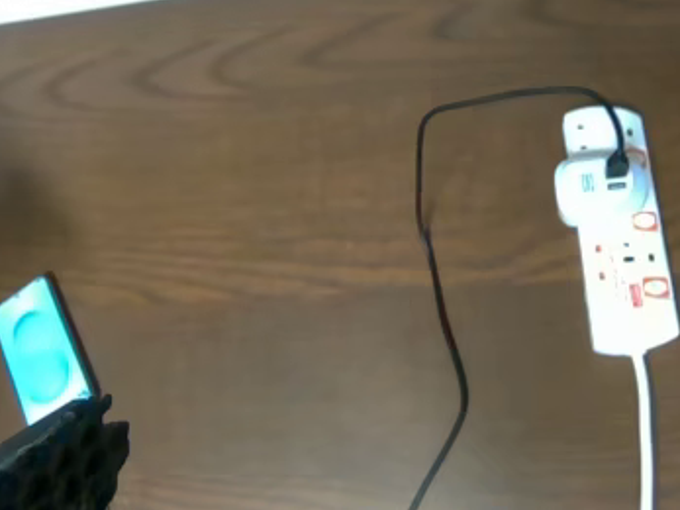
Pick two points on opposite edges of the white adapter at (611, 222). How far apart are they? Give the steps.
Real span ≈ 20.6 cm
Endpoints: (590, 109), (637, 353)
Span in pixels = sqrt((637 - 590)^2 + (353 - 109)^2) = 248 px
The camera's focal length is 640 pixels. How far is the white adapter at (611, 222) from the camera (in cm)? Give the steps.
Distance from the camera = focal length * real span / span in pixels = 640 * 20.6 / 248 = 53.2 cm
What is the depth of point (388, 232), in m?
0.580
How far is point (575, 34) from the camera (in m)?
0.610
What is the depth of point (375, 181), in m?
0.600
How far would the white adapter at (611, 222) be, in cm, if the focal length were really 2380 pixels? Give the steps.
Distance from the camera = focal length * real span / span in pixels = 2380 * 20.6 / 248 = 197.7 cm
